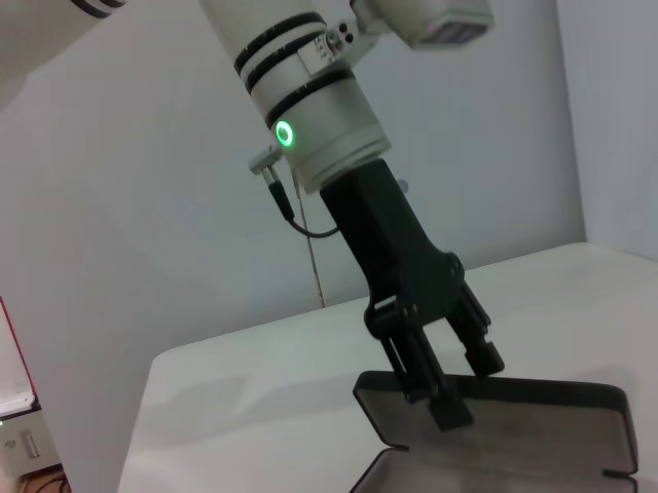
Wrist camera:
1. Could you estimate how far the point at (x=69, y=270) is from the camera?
76.0 cm
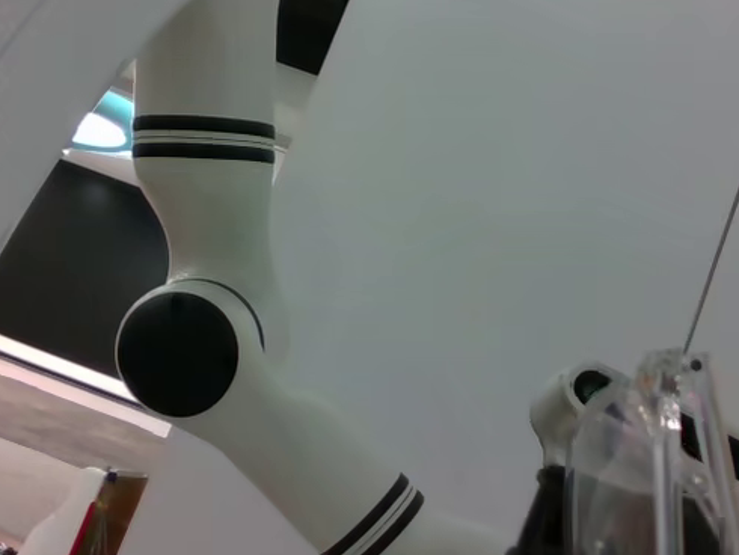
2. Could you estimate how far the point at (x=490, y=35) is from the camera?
80.3 cm
